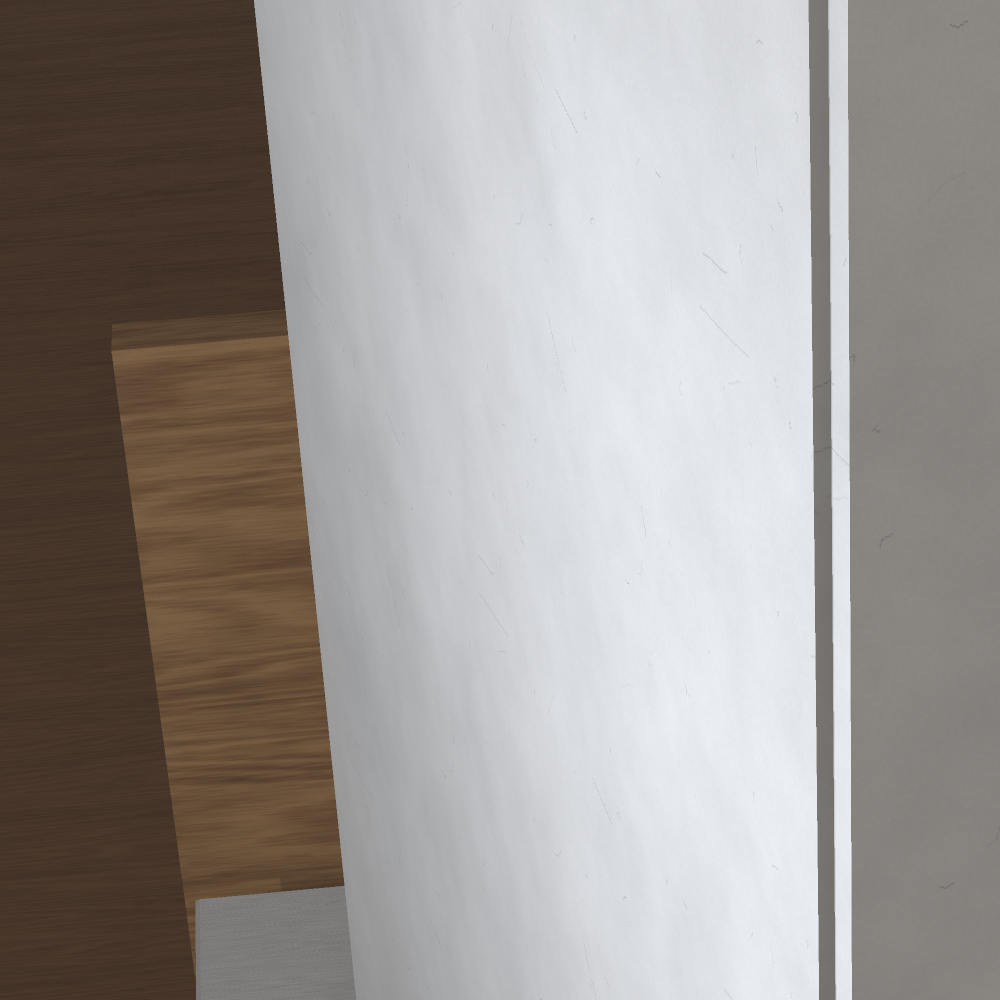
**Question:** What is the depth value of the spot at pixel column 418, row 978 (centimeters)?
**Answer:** 116.2 cm

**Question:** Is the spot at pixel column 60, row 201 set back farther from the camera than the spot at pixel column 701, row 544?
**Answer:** Yes

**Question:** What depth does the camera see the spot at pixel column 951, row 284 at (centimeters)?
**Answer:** 62.8 cm

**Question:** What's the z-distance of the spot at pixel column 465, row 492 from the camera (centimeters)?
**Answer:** 93.9 cm

